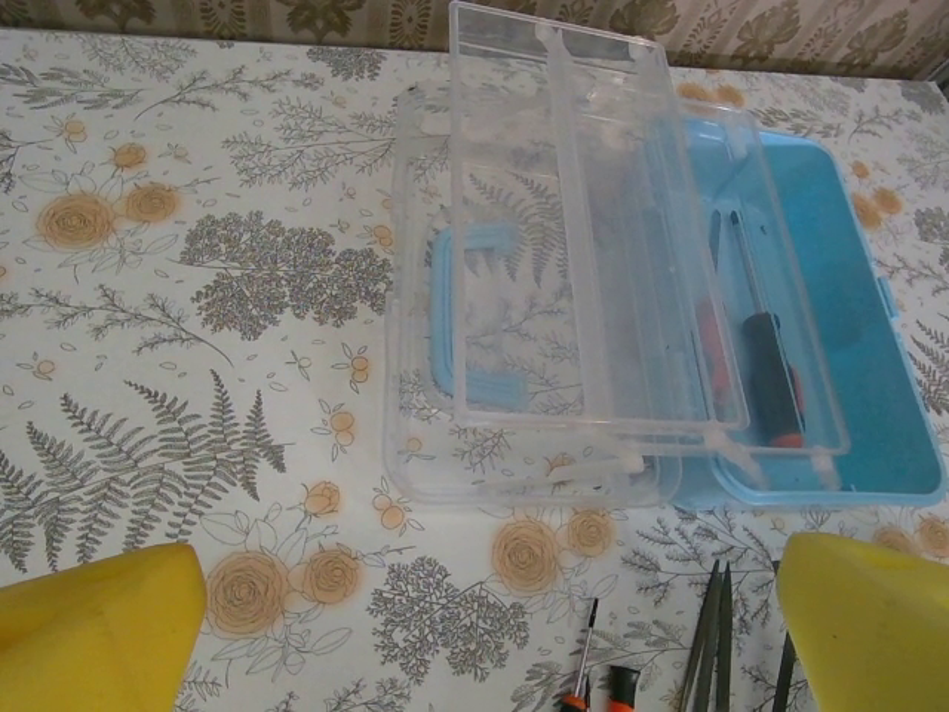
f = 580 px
**Question:** does the gripper need to shift right to line up with the screwdriver near x=776, y=389
Return a boolean.
**Answer:** true

**Question:** Would the gripper still be short of the screwdriver near x=776, y=389 after advancing 10 centimeters in the direction it points? Return a boolean.
**Answer:** true

